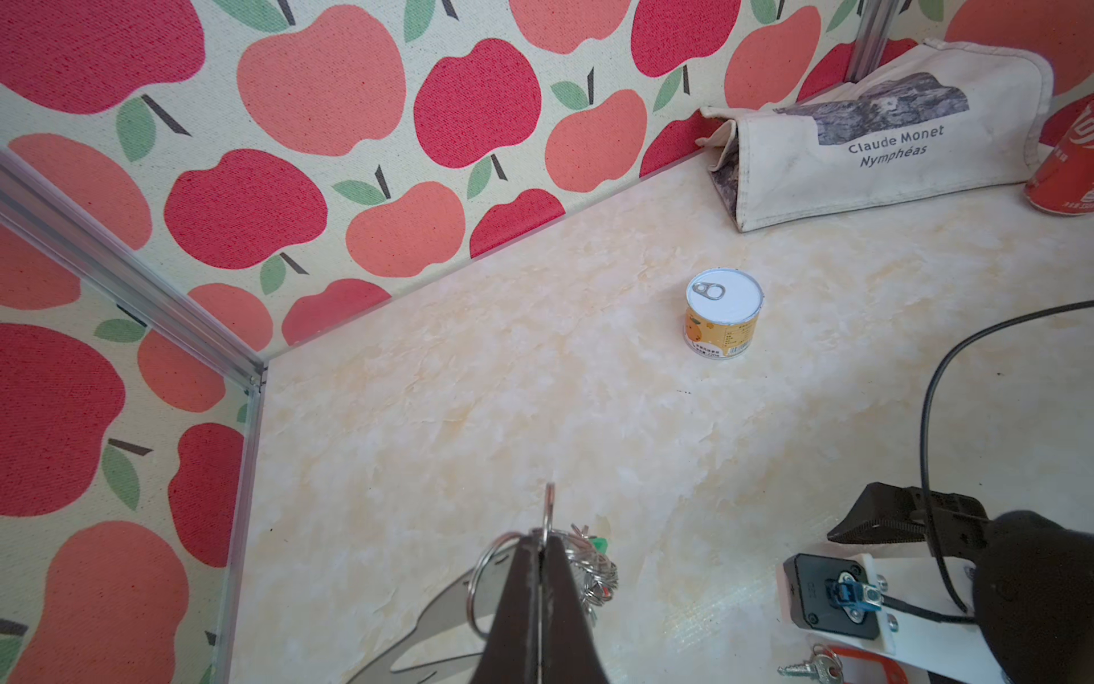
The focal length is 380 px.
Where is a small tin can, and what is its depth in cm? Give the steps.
Position in the image: (723, 290)
Endpoints: (721, 358), (726, 268)
Apparent span = √((726 − 721)² + (358 − 268)²) = 90 px
True span ≈ 9.4 cm
Distance = focal length × true span / apparent span = 380 × 9.4 / 90 = 39.7 cm
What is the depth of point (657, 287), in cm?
51.5
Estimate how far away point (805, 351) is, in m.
0.414
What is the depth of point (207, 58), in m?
0.410
